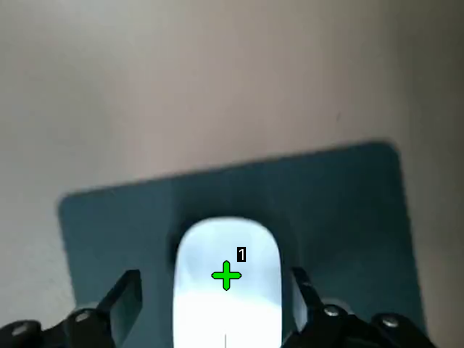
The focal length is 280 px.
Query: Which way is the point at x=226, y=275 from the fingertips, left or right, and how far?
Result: 0.5 cm to the right, approximately.
